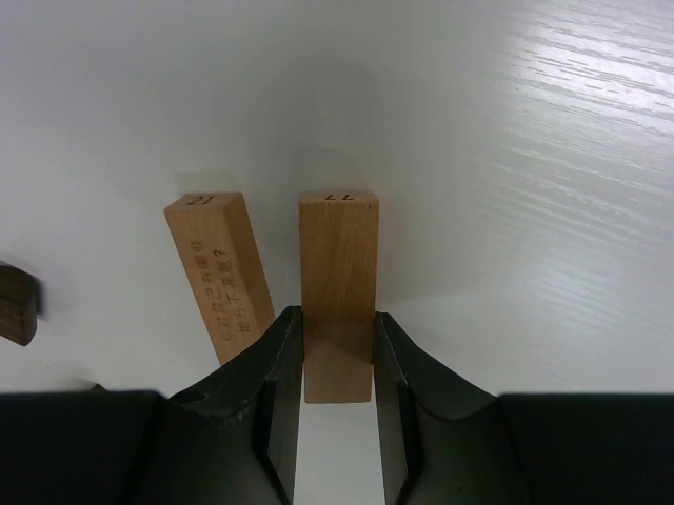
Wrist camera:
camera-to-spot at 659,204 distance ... 117 millimeters
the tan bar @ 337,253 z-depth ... 131 millimeters
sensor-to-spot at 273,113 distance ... 131 millimeters
